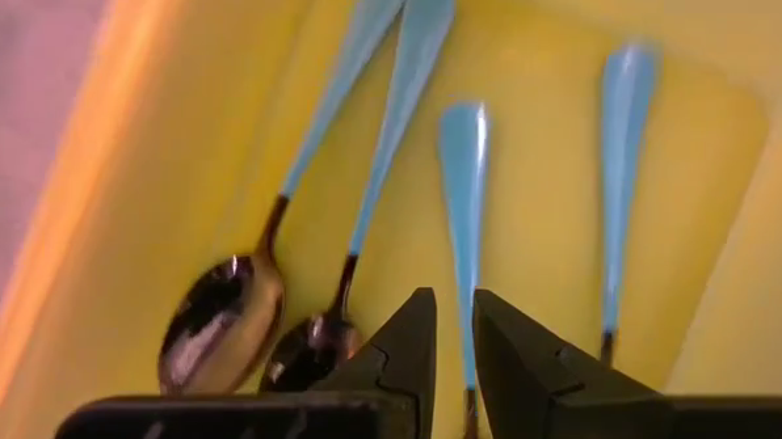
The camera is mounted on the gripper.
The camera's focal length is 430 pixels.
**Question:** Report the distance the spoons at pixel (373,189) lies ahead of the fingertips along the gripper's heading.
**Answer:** The approach-axis offset between the TCP and the spoons at pixel (373,189) is 48 millimeters.

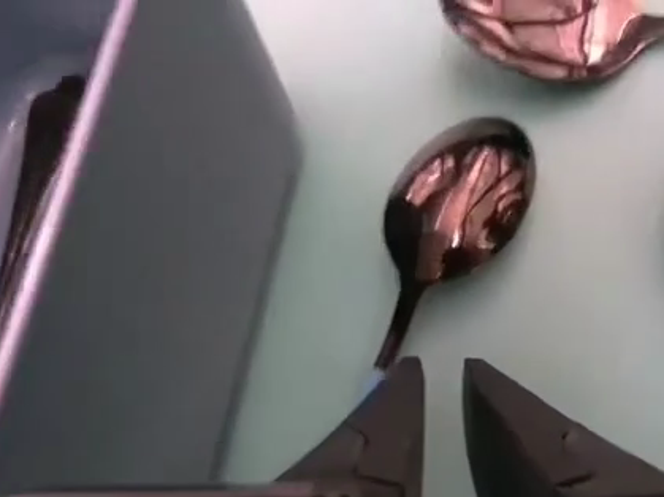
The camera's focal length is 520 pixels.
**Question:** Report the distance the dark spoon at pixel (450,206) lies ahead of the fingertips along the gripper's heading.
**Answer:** The approach-axis offset between the TCP and the dark spoon at pixel (450,206) is 28 millimeters.

